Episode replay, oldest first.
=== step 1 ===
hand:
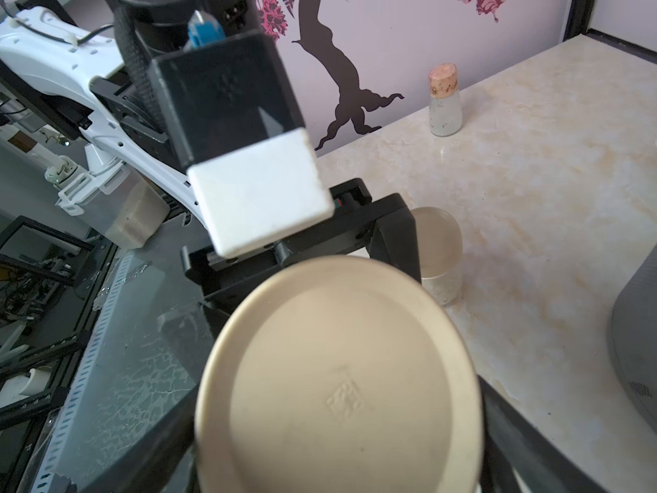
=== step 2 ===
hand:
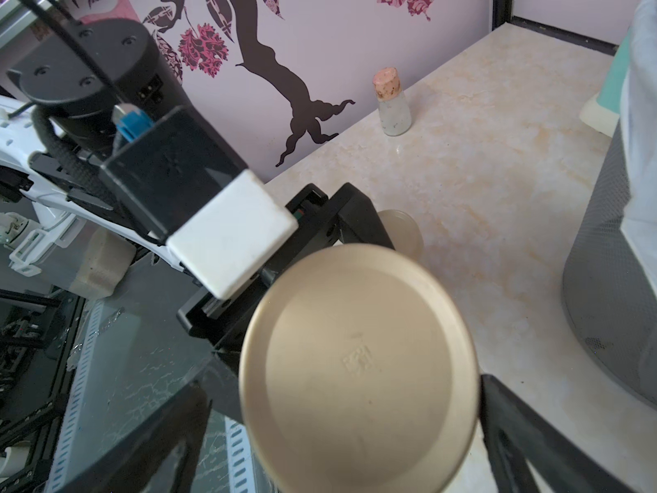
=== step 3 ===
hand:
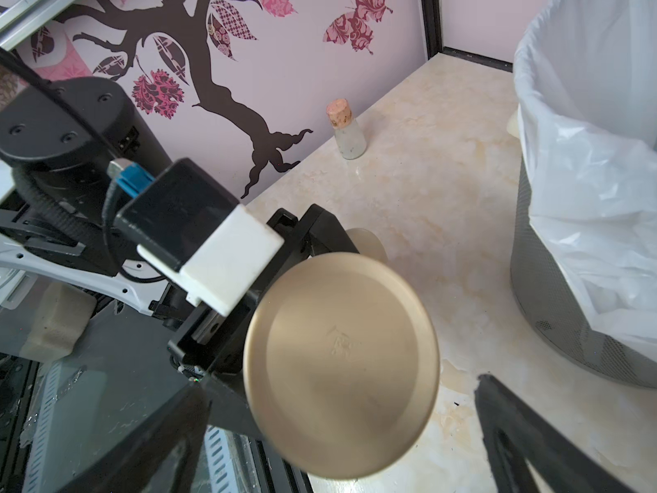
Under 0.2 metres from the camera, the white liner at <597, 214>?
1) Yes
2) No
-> 1)
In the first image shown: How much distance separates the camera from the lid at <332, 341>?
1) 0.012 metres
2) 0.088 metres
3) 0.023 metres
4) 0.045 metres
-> 2)
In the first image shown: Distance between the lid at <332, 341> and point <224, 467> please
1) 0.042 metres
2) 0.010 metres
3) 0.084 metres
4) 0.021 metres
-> 1)
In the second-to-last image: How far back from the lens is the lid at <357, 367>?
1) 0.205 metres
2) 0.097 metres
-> 2)
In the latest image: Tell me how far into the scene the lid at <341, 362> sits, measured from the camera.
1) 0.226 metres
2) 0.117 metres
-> 2)
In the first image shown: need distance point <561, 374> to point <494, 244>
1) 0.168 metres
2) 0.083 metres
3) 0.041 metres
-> 1)
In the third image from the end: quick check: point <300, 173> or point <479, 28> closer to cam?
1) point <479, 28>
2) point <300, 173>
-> 2)
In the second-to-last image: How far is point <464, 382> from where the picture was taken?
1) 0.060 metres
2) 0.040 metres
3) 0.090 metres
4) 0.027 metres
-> 3)
